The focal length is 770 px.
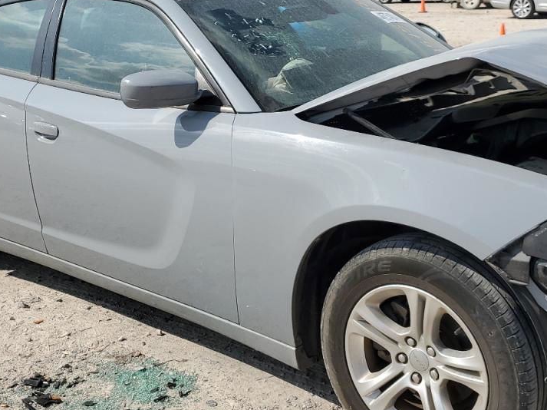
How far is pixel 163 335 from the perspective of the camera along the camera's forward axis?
12.4ft

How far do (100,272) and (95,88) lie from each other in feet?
2.77

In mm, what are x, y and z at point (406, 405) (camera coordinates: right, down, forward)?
(472, 704, 2734)

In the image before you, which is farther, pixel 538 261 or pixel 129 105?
pixel 129 105

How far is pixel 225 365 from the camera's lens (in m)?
3.48

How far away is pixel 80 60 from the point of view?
3623 mm

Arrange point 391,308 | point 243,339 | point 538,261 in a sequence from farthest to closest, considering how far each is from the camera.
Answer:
1. point 243,339
2. point 391,308
3. point 538,261

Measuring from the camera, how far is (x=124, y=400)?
10.6ft

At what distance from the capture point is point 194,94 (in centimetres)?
300

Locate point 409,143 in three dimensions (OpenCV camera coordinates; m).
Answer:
(0.47, -0.21, 2.62)

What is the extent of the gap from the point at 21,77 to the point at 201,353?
1.62 meters

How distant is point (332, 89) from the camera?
10.5 ft

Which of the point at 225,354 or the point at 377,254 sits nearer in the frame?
the point at 377,254

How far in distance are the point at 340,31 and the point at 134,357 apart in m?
1.80

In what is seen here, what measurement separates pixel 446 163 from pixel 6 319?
2.60 metres

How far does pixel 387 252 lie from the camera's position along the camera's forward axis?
251 centimetres

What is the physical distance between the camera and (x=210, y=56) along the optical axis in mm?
3121

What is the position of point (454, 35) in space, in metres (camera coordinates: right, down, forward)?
(4.09, -3.82, 16.93)

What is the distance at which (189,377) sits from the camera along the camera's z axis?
3.38m

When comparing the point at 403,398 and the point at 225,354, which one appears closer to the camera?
the point at 403,398

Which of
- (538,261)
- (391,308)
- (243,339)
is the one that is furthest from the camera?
(243,339)

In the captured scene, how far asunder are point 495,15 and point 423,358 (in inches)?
844

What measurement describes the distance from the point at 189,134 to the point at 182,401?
1.09m
